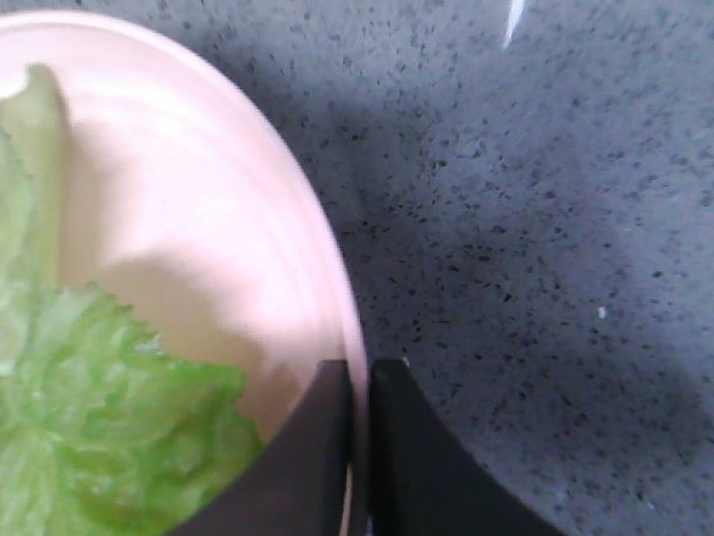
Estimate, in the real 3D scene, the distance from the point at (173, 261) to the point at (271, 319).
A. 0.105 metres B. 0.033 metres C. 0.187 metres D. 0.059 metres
B. 0.033 metres
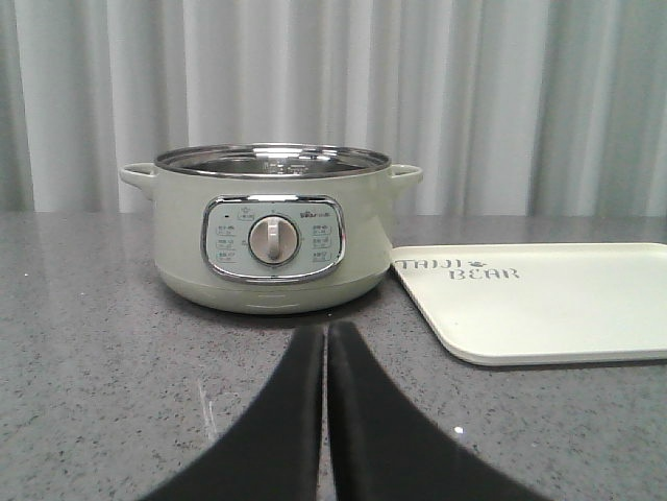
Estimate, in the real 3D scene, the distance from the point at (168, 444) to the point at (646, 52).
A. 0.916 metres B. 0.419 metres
A. 0.916 metres
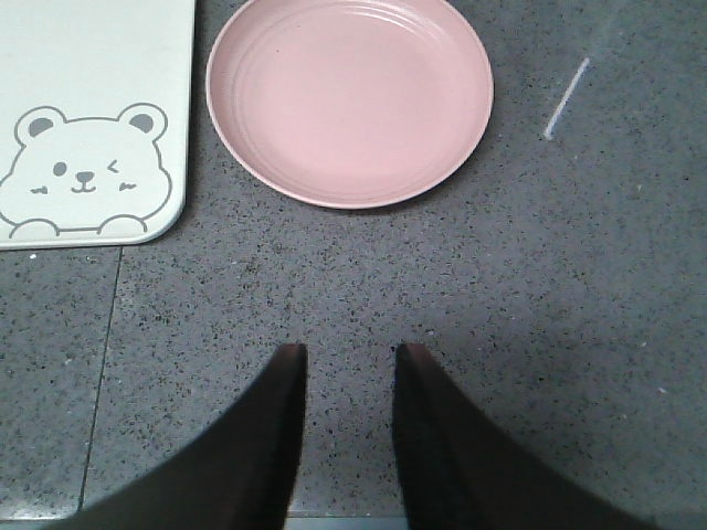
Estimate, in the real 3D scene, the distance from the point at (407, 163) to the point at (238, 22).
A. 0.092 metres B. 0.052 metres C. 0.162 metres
C. 0.162 metres
